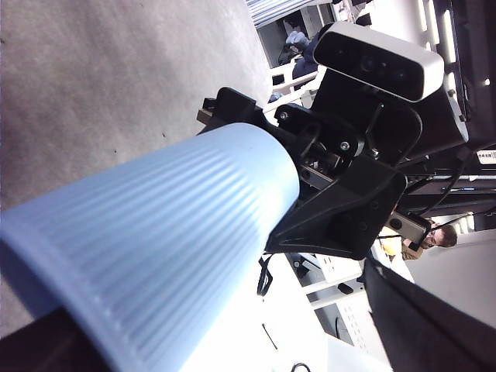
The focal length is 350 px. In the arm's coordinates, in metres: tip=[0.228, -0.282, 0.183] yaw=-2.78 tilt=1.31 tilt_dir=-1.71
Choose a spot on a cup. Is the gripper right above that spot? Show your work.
Cup: at (156, 241)
Where the gripper would land: (254, 271)
Gap right in the picture ≈ -0.046 m
Gap up in the picture ≈ -0.009 m, after correcting for the viewing angle (in raw pixels, the point is above the landing spot)
Picture right, in the arm's axes = (cos(yaw), sin(yaw)) = (cos(-2.78), sin(-2.78)) = (-0.935, -0.354)
Picture up, in the arm's axes = (-sin(yaw), cos(yaw)) = (0.354, -0.935)
Move = gap right × picture right + gap up × picture up = -0.046 × (-0.935, -0.354) + (-0.009) × (0.354, -0.935) = (0.040, 0.025) m
Target = tip + move = (0.228, -0.282) + (0.040, 0.025) = (0.268, -0.257) m
Distance to move = √(0.040² + 0.025²) = 0.047 m
Lined up (within 0.02 m)? 0.047 ≥ 0.02, so no
